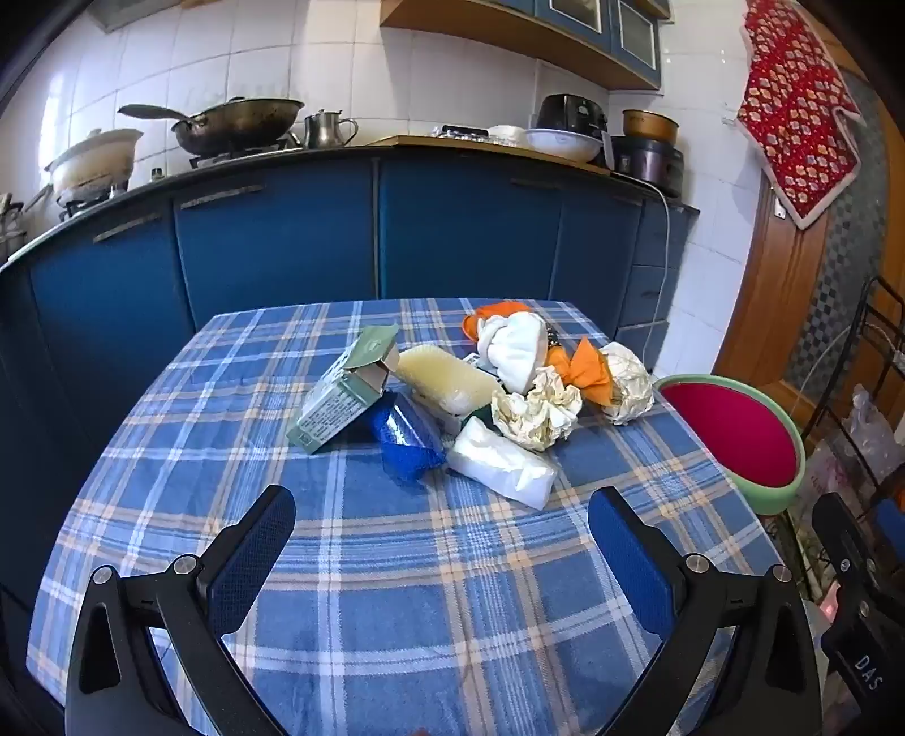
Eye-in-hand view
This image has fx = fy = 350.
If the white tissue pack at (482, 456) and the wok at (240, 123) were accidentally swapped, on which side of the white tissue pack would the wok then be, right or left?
right
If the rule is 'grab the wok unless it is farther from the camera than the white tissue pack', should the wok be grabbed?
no
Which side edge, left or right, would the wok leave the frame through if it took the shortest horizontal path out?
left
